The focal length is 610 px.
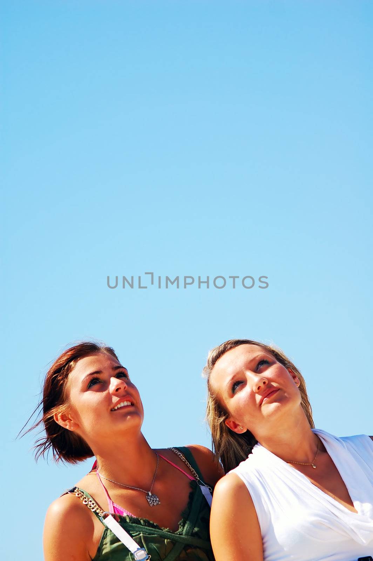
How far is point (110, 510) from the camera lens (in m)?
5.11

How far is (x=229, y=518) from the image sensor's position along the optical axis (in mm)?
4719

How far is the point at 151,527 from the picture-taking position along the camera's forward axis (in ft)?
16.5

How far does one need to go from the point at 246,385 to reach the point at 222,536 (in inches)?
54.0

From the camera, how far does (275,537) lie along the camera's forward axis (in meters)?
4.77

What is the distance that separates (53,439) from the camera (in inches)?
242

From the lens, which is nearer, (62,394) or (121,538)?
(121,538)

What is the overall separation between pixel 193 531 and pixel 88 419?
4.41 ft

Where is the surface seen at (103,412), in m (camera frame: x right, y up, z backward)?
(-0.74, -1.18, -5.43)

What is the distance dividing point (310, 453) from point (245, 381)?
2.87 feet

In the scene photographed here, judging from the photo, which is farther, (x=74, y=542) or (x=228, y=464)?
(x=228, y=464)

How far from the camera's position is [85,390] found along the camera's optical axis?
5645 millimetres

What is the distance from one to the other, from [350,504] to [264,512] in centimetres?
76

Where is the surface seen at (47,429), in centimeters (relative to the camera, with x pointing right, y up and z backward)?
(-140, -149, -612)

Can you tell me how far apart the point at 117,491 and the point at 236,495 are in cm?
113

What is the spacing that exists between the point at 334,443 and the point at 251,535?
1.33 metres

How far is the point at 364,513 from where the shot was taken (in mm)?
4906

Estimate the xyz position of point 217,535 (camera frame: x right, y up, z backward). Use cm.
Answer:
(24, -196, -471)

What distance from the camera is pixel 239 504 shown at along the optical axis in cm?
480

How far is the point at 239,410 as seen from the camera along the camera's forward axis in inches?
219

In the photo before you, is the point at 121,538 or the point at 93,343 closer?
the point at 121,538
